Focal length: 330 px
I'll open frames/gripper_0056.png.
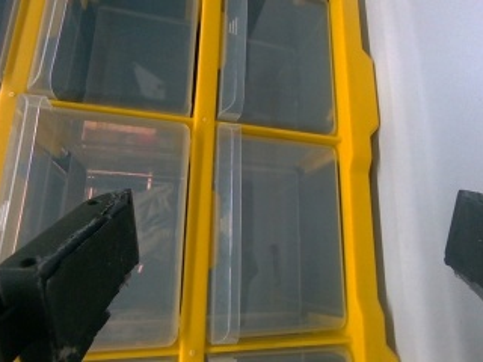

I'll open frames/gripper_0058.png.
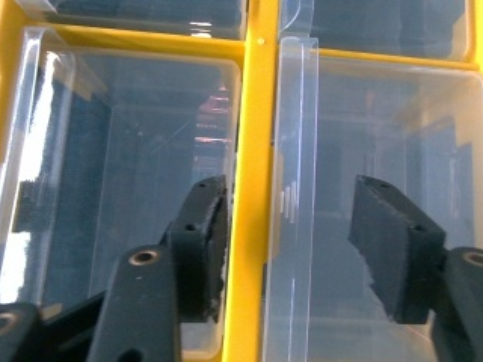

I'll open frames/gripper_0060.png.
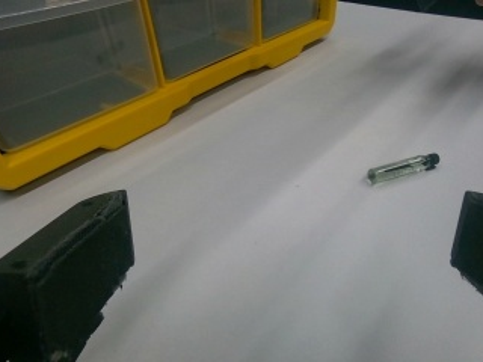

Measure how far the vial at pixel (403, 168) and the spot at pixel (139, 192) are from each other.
17.3 cm.
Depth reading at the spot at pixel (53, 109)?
21.7 cm.
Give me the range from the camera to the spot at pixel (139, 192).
21.7 cm.
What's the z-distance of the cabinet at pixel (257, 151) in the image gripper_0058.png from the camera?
12.1 cm.
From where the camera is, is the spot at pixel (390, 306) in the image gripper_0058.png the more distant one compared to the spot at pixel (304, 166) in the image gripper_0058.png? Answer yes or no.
No.
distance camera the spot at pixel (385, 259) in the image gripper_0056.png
19.7 cm.
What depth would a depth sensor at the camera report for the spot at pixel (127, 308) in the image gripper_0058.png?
5.6 cm.
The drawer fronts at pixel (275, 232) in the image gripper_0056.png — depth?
19.0 cm.
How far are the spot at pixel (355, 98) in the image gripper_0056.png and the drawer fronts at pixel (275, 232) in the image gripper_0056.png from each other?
10.3 cm.
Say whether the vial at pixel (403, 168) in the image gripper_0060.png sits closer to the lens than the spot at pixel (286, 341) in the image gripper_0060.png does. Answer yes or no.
No.
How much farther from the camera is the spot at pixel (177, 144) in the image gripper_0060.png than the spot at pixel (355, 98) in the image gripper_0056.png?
4.4 cm.
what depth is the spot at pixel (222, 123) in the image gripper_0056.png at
19.3 cm.
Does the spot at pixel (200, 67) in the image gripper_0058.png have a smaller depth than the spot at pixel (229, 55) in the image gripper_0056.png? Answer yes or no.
Yes.
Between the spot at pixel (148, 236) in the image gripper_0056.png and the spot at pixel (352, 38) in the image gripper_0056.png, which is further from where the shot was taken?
The spot at pixel (352, 38) in the image gripper_0056.png.
